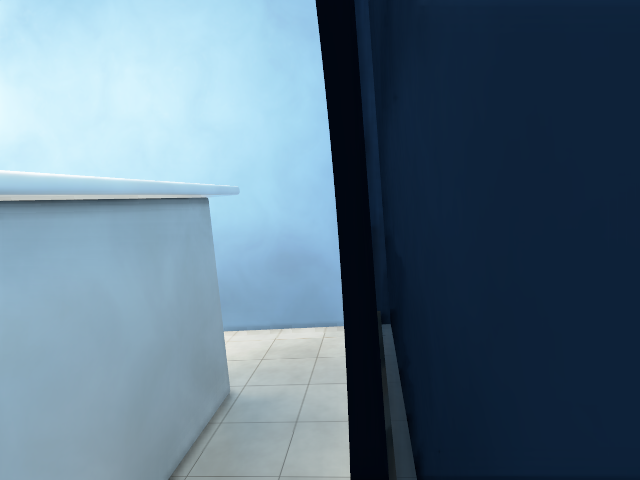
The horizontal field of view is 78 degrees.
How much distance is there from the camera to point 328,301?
8.463 ft

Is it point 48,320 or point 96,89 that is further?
point 96,89

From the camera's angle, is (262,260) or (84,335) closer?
(84,335)

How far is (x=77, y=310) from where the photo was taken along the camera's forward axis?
916mm

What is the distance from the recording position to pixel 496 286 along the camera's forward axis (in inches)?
10.28

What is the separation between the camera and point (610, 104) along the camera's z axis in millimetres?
127

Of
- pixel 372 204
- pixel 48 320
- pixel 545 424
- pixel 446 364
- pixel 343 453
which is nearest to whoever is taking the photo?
pixel 545 424

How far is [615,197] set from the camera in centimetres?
12.8

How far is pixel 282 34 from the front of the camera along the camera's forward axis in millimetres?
2427

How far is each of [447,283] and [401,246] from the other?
2.176 ft

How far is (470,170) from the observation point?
0.305 meters

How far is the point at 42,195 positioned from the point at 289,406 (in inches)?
49.18

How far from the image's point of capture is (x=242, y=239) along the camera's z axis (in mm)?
2603

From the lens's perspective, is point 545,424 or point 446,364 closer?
point 545,424

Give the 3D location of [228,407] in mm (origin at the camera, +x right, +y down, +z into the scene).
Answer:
(-383, 700, 1666)

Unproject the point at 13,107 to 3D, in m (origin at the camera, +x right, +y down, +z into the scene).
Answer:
(-2.072, -0.896, 2.694)

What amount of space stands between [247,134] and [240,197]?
1.314 ft

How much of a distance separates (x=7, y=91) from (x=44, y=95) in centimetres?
27.3

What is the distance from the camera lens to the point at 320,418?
59.93 inches

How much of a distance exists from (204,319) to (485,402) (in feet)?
4.638

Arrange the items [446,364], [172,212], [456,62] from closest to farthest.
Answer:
[456,62]
[446,364]
[172,212]

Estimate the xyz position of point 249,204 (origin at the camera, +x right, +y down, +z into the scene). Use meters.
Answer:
(-0.455, -0.229, 2.571)

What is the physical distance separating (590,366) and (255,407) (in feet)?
5.480
